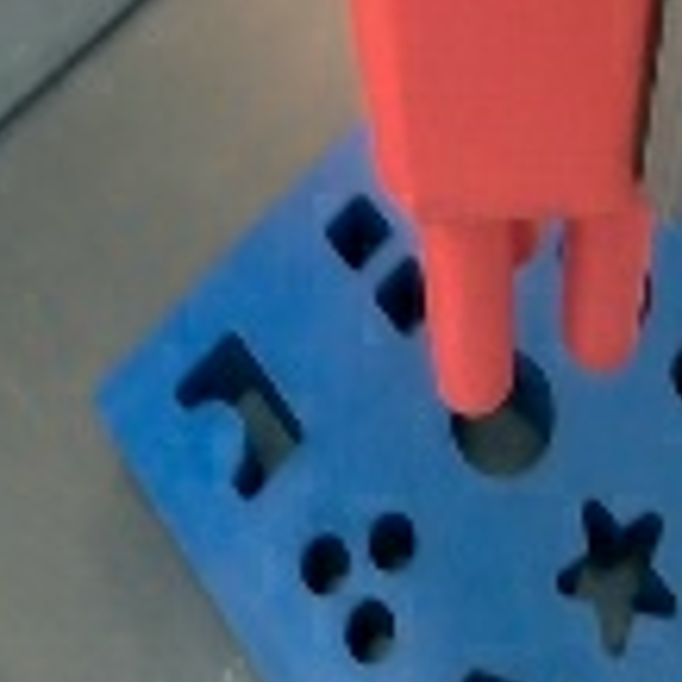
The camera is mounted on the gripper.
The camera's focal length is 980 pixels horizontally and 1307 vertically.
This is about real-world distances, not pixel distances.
The distance of the point at (x=566, y=409) from the point at (x=347, y=122) is about 0.180 metres.
Out of the point at (x=347, y=122) and the point at (x=566, y=409), the one further from the camera is the point at (x=347, y=122).
The actual distance between the point at (x=84, y=197) and the point at (x=215, y=28) is close to 0.097 metres.
A string stretched from the point at (x=591, y=591) to the point at (x=578, y=71) would measure 0.329 metres.
